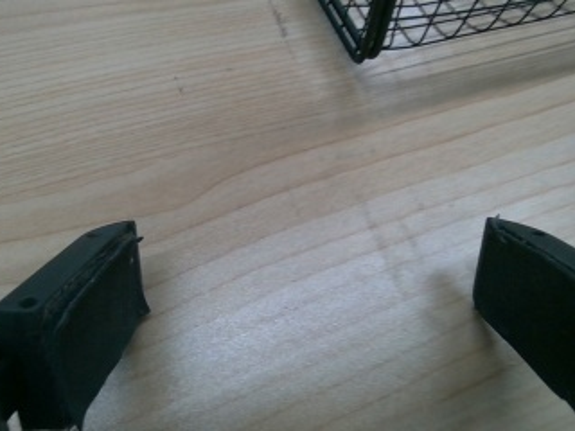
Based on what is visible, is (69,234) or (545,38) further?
(545,38)

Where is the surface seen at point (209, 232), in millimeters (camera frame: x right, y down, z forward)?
(-22, 5, 109)

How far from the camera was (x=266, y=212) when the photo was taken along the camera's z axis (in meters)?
0.113

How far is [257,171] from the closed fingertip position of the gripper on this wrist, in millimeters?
25

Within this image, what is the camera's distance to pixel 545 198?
120mm

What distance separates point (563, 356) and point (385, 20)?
0.314 ft

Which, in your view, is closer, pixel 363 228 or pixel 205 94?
pixel 363 228

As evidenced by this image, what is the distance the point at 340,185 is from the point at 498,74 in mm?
78

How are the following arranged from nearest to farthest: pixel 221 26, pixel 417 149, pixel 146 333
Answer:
1. pixel 146 333
2. pixel 417 149
3. pixel 221 26

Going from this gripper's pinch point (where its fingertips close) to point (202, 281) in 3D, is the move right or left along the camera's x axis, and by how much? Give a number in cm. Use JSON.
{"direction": "left", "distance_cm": 2.7}

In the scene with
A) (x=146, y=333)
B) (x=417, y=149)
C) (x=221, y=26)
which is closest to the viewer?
(x=146, y=333)

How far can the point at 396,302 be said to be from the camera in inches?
4.04

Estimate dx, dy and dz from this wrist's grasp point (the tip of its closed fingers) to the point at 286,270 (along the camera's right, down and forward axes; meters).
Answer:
(-0.004, 0.007, -0.009)

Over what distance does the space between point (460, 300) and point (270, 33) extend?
11.5cm

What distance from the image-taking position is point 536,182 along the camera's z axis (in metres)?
0.123

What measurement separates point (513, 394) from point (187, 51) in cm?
14.5

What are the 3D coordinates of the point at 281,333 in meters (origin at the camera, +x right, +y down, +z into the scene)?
(-0.002, 0.029, 0.098)

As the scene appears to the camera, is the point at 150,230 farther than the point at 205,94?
No

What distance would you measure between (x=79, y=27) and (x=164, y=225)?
9.5 cm

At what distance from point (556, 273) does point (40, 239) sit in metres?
0.121

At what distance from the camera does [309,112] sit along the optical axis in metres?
0.131

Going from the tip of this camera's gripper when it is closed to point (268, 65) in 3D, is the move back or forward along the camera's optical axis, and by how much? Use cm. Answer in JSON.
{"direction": "forward", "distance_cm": 2.7}

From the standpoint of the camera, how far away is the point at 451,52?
0.148 metres

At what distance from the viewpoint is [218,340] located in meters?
0.096

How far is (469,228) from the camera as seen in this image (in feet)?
0.374

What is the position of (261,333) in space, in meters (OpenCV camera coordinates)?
(-0.007, 0.029, 0.097)

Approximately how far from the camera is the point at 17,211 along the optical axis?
10.9 cm
